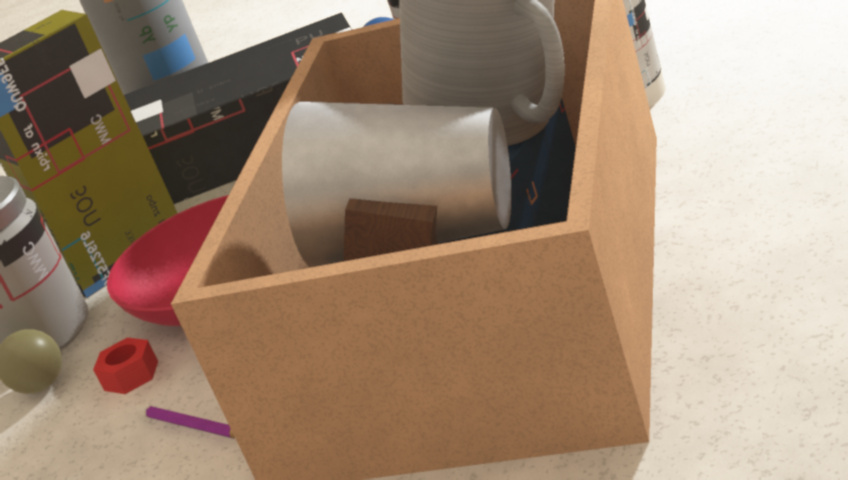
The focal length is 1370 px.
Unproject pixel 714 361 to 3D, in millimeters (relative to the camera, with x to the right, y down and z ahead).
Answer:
(144, 60, 676)

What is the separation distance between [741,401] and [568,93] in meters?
0.29

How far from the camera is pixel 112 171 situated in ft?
3.06

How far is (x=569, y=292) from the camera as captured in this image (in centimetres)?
60.1

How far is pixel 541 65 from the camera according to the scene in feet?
2.48

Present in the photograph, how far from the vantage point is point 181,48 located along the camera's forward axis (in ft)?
3.60

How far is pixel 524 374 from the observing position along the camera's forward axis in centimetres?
63.0

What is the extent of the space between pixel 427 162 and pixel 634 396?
150 mm

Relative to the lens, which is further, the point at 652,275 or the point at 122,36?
the point at 122,36

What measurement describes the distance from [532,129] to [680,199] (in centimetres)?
10.9

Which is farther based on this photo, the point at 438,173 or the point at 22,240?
the point at 22,240

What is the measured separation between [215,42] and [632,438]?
796 millimetres

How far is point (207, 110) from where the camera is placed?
39.52 inches

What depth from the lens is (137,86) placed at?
3.613ft

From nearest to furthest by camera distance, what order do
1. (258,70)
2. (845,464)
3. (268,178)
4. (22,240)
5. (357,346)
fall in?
(845,464), (357,346), (268,178), (22,240), (258,70)

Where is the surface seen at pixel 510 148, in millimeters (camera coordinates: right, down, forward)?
(49, -52, 772)

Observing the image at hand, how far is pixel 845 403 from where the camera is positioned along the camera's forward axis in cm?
62.2
